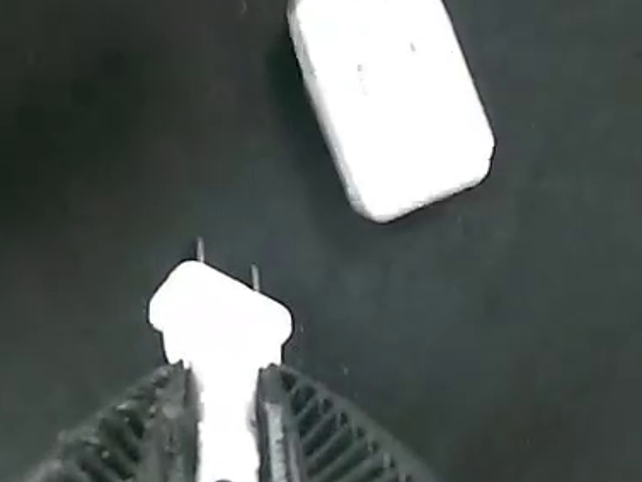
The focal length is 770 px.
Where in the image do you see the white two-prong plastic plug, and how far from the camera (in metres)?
(217, 332), 0.131 metres

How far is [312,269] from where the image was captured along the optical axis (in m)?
0.182

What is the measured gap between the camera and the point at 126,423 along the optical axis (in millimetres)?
112

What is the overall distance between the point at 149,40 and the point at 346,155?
50mm

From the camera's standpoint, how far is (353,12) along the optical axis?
159mm

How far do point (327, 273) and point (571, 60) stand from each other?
76 mm

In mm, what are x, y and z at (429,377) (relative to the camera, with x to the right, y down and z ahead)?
(27, 34, 192)

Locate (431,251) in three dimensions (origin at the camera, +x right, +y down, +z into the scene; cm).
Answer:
(2.7, 0.3, 18.8)

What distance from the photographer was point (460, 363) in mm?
194

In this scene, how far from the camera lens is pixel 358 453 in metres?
0.105

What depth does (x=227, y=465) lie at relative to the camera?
117mm

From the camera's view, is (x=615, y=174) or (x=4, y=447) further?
(x=615, y=174)

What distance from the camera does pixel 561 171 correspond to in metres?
0.192

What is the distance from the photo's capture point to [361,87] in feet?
0.525

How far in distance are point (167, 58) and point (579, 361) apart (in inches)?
4.95

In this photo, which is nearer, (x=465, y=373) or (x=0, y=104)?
(x=0, y=104)
